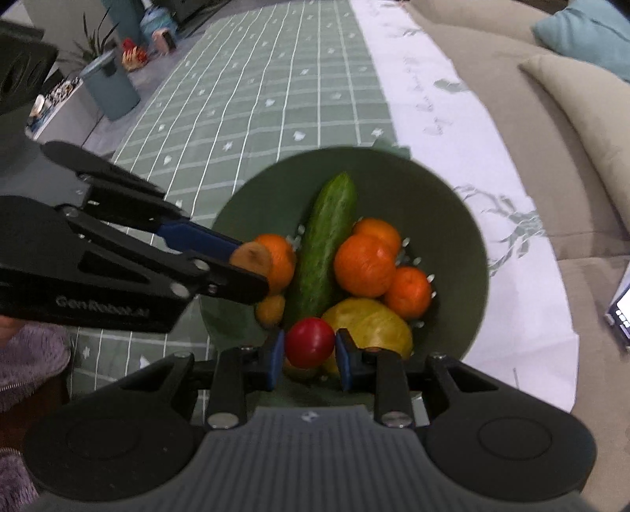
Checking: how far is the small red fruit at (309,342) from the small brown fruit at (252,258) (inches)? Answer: about 2.2 inches
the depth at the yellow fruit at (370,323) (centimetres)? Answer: about 17.9 centimetres
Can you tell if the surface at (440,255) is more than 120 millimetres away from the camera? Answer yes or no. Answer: yes
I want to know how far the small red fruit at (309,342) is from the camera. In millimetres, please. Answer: about 140 millimetres
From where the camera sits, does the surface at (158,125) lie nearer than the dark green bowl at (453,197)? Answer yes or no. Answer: no
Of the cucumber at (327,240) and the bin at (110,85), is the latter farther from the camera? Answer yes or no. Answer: yes
